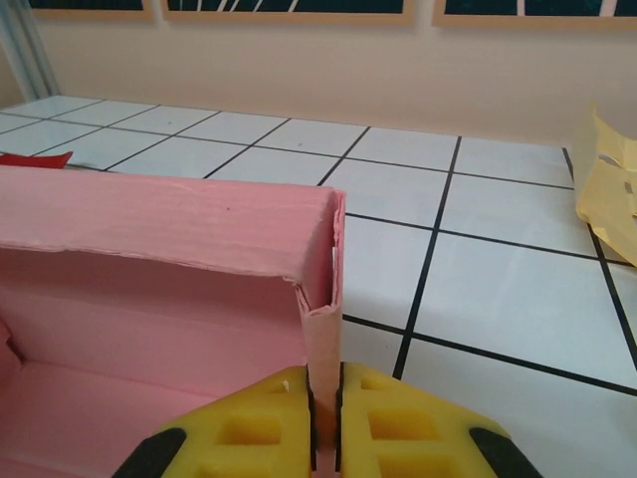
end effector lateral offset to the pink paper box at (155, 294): left 61 mm
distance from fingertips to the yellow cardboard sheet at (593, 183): 282 mm
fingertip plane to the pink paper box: 51 mm
